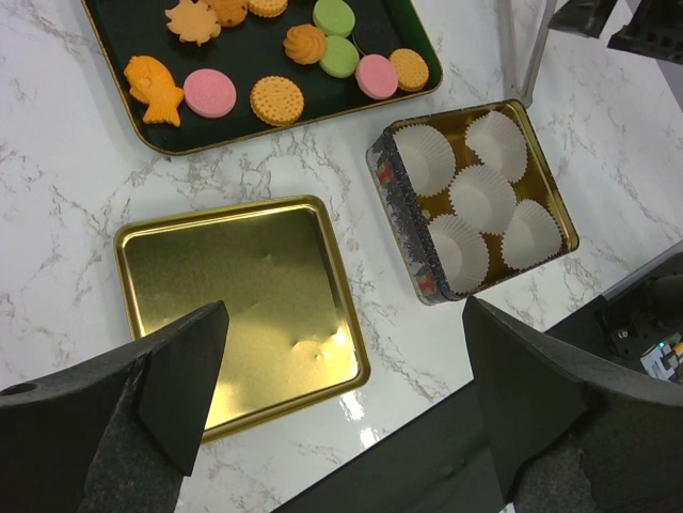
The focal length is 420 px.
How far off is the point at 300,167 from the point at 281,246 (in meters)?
0.081

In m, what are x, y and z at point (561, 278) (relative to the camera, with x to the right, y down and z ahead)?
(0.247, 0.023, 0.477)

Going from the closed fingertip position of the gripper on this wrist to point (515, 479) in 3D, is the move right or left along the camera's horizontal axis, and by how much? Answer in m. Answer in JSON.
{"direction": "right", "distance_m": 0.044}

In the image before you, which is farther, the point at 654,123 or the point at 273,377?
the point at 654,123

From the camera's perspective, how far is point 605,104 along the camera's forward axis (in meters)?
0.569

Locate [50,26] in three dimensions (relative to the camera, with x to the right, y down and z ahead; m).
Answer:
(-0.246, -0.192, 0.342)

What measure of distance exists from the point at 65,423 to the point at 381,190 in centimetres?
36.2

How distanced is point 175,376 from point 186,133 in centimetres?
30.4

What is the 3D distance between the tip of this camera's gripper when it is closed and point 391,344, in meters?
0.251

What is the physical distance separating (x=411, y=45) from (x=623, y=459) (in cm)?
47.9

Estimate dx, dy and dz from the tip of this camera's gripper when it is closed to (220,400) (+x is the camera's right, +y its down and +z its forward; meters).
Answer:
(-0.098, 0.093, 0.178)

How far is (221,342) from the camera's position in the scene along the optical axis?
0.143 meters

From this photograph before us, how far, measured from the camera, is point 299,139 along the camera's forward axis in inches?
15.69

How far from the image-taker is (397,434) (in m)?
0.371

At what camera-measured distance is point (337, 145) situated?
16.19 inches

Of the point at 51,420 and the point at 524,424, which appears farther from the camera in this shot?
the point at 524,424

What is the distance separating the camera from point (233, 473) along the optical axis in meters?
0.322

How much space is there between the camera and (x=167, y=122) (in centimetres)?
35.2

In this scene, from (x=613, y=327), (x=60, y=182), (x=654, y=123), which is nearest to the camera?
(x=60, y=182)

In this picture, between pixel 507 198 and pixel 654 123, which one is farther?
pixel 654 123

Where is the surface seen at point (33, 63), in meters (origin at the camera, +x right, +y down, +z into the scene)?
(-0.252, -0.156, 0.332)

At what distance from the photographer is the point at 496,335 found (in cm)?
11.6

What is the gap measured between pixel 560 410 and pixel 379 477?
0.319 metres

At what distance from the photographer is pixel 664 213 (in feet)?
1.856

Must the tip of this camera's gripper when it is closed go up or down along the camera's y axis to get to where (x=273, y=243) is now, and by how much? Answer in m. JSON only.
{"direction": "up", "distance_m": 0.032}

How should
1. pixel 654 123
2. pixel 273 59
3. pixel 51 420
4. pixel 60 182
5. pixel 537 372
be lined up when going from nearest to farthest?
1. pixel 51 420
2. pixel 537 372
3. pixel 60 182
4. pixel 273 59
5. pixel 654 123

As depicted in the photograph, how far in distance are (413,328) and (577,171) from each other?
0.313m
